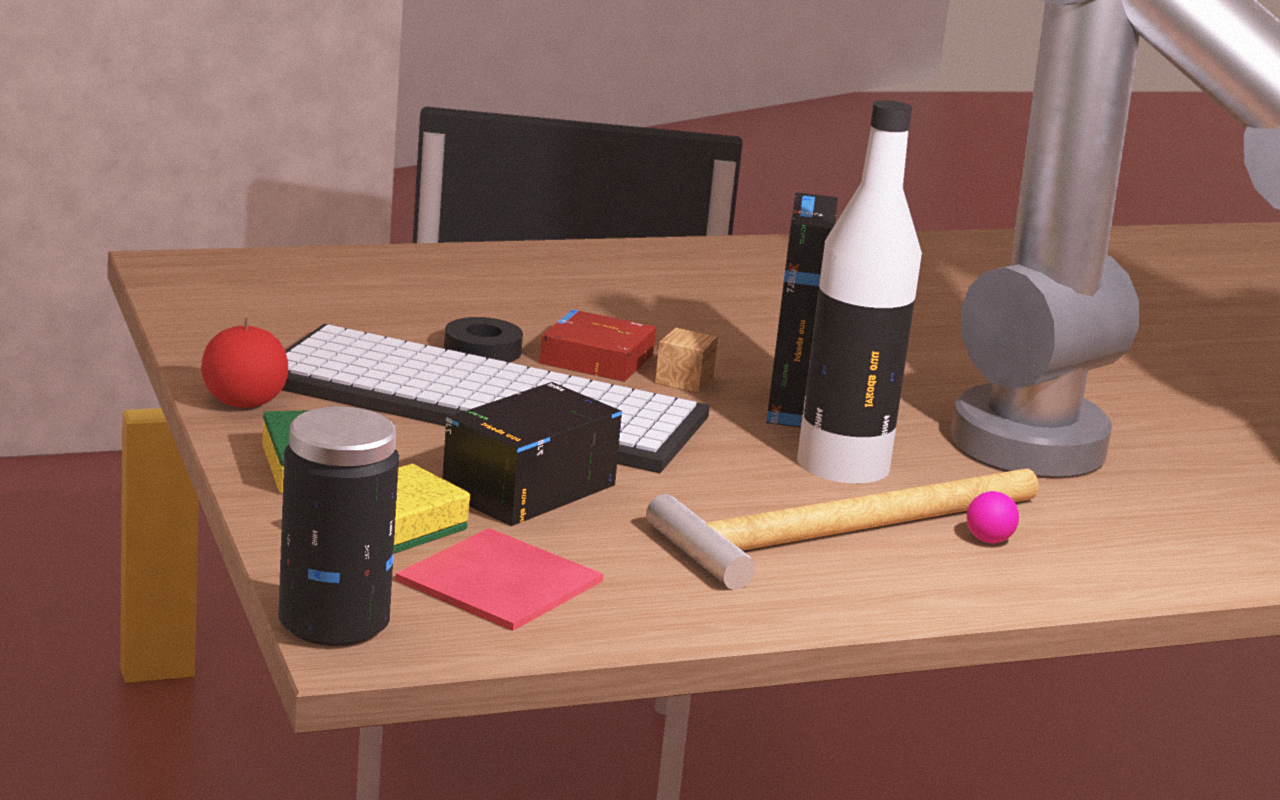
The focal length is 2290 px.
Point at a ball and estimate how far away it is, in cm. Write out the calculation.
Pixel: (992, 517)
Edges: (967, 517), (1018, 517)
Apparent span = 1018 − 967 = 51 px
True span ≈ 3.8 cm
Distance = focal length × true span / apparent span = 2290 × 3.8 / 51 = 170.6 cm
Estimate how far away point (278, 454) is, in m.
1.709
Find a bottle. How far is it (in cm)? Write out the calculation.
Pixel: (863, 317)
Edges: (839, 481), (894, 101)
Apparent span = √((894 − 839)² + (481 − 101)²) = 384 px
True span ≈ 30.7 cm
Distance = focal length × true span / apparent span = 2290 × 30.7 / 384 = 183.1 cm
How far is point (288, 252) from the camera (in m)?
2.220
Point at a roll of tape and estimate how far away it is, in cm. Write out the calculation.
Pixel: (484, 338)
Edges: (445, 329), (521, 344)
Apparent span = √((521 − 445)² + (344 − 329)²) = 77 px
True span ≈ 6.9 cm
Distance = focal length × true span / apparent span = 2290 × 6.9 / 77 = 205.2 cm
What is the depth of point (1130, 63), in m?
1.791
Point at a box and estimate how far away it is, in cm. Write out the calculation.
Pixel: (532, 451)
Edges: (447, 481), (620, 424)
Apparent span = √((620 − 447)² + (481 − 424)²) = 182 px
True span ≈ 14.0 cm
Distance = focal length × true span / apparent span = 2290 × 14.0 / 182 = 176.2 cm
